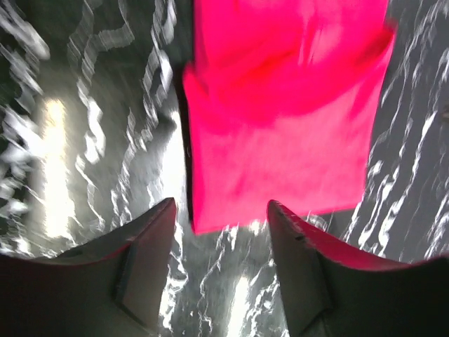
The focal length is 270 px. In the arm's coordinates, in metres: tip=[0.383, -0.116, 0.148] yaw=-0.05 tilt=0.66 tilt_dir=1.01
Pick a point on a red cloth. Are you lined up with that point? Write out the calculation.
Red cloth: pixel (284, 78)
Going straight down, the gripper lands at: (174, 152)
Error right in the picture ≈ 0.108 m
Error up in the picture ≈ 0.070 m
Picture right, in the arm's axes = (cos(yaw), sin(yaw)) = (cos(-0.05), sin(-0.05)) = (0.999, -0.050)
Picture up, in the arm's axes = (-sin(yaw), cos(yaw)) = (0.050, 0.999)
Move = error right * picture right + error up * picture up = 0.108 * (0.999, -0.050) + 0.070 * (0.050, 0.999) = (0.111, 0.065) m
Goal = tip + move = (0.383, -0.116) + (0.111, 0.065) = (0.494, -0.051) m
Distance to move = sqrt(0.111^2 + 0.065^2) = 0.129 m
Lined up (within 0.02 m)? 0.129 >= 0.02, so no
